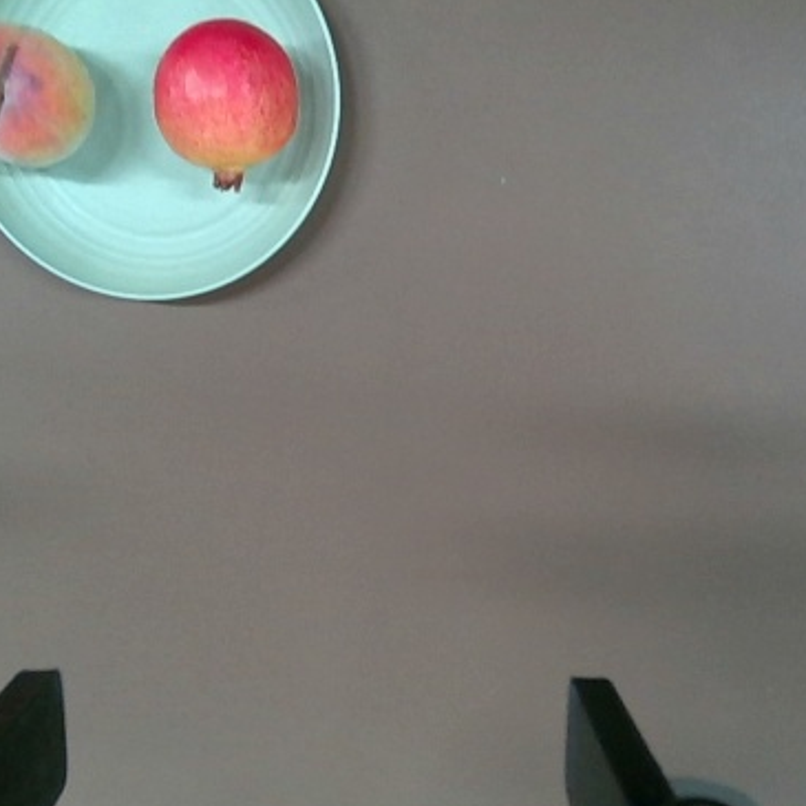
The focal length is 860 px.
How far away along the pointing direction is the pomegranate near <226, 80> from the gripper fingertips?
about 30 cm
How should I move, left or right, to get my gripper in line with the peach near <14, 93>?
left
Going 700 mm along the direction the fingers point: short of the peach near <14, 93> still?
no
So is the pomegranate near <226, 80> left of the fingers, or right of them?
left
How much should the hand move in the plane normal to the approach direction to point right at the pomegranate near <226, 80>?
left by 7 cm, then up by 18 cm
